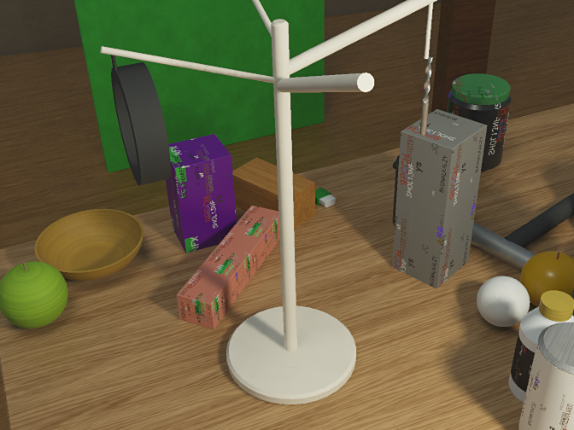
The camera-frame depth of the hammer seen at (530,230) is 37.5 inches.
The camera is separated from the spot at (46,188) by 96.0 inches.
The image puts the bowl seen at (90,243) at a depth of 38.9 inches.
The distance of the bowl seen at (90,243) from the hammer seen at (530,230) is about 22.8 inches.
